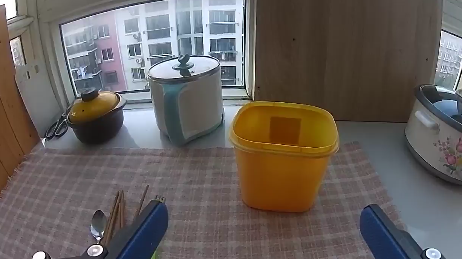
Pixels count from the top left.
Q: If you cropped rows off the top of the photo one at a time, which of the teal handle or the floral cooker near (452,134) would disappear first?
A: the teal handle
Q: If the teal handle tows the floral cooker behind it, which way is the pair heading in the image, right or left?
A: left
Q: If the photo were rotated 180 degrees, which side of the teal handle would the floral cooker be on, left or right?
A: left
